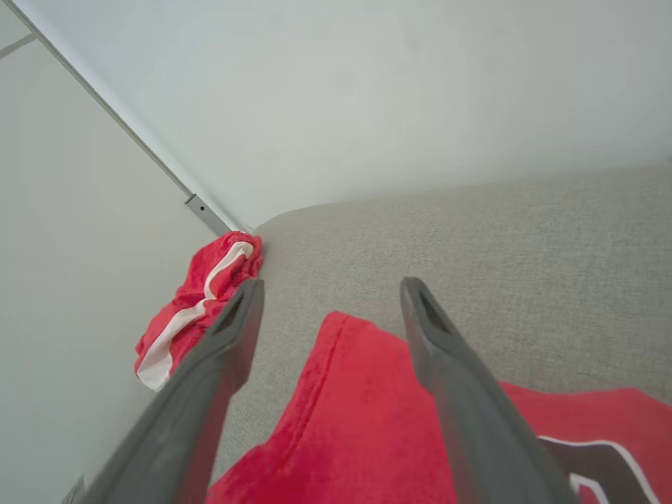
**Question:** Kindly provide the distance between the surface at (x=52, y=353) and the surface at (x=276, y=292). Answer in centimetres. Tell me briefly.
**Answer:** Close to 73.2 centimetres.

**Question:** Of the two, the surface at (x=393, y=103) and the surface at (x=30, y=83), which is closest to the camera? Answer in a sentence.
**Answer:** The surface at (x=393, y=103) sits closer.

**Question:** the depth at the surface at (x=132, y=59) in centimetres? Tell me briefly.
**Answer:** Approximately 71.9 centimetres.

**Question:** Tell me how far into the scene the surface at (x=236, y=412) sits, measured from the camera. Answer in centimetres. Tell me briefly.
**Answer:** Close to 28.3 centimetres.

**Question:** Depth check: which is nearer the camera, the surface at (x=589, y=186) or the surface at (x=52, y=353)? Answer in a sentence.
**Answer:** That would be the surface at (x=589, y=186).

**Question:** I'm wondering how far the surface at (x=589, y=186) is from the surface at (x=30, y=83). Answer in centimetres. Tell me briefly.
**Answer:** Best guess: 105.9 centimetres.

